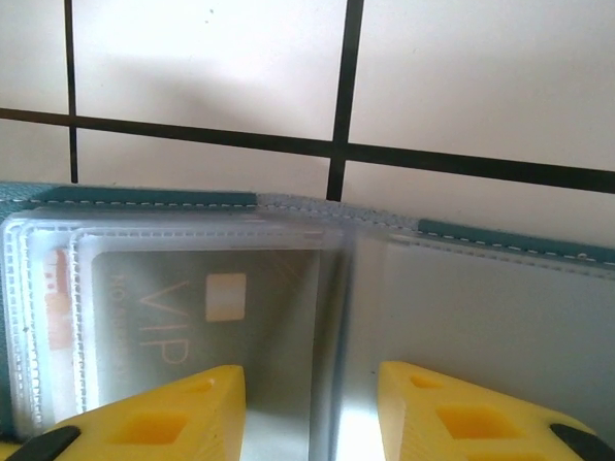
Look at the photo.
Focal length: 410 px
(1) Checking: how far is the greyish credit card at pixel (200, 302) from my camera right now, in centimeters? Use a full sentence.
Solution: The distance from the camera to the greyish credit card at pixel (200, 302) is 8.8 cm.
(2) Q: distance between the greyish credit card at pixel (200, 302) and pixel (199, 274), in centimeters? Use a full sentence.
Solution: Going straight from the greyish credit card at pixel (200, 302) to pixel (199, 274) covers 0.6 cm.
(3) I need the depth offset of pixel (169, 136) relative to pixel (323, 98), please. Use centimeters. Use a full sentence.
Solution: The range offset of pixel (169, 136) beyond pixel (323, 98) is 2.4 cm.
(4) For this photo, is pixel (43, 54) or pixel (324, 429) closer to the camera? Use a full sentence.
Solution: For pixel (43, 54) versus pixel (324, 429), closer to the camera is pixel (324, 429).
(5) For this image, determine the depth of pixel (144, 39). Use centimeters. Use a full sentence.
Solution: Pixel (144, 39) lies at roughly 11.8 cm from the camera.
